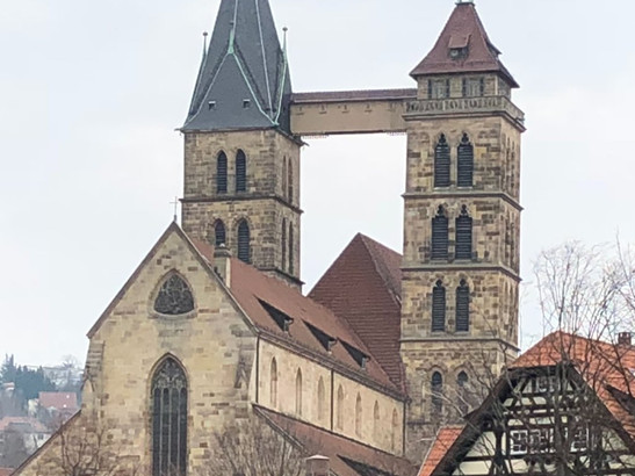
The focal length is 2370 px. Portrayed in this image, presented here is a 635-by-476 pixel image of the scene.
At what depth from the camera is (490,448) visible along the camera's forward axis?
6207cm

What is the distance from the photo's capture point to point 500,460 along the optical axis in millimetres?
59629

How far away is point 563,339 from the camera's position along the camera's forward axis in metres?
57.4

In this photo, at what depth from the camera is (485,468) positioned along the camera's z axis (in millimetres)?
62341

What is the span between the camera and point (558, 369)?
186 feet

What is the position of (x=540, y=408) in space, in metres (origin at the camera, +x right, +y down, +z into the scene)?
(5.64, 4.30, 59.70)

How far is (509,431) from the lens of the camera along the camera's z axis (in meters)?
60.5

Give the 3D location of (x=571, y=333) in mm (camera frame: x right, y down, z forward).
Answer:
(6243, 2351, 57958)

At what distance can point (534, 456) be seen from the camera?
5644 cm

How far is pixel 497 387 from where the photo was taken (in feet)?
196

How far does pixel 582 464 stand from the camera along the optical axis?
54579 mm
